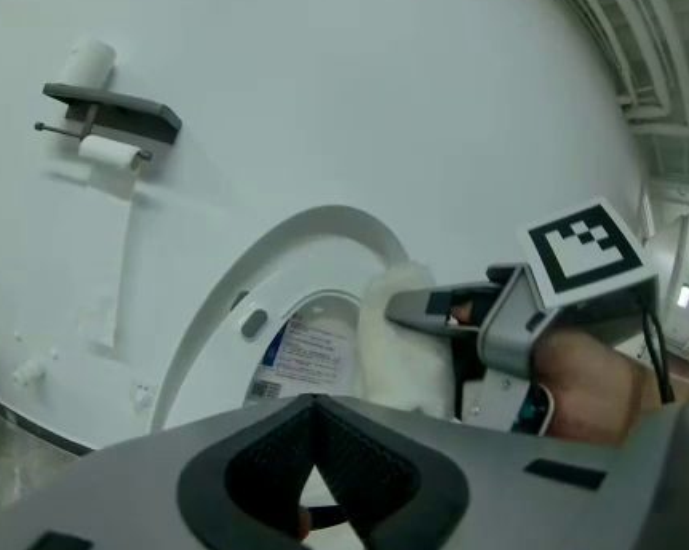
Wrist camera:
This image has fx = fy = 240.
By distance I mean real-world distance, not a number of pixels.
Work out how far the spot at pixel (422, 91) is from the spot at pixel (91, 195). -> about 72.7 cm
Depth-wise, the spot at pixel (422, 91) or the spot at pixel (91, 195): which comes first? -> the spot at pixel (91, 195)
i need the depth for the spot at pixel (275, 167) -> about 43.4 cm
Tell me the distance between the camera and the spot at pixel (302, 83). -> about 40.7 cm
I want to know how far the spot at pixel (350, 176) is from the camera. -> about 48.6 cm
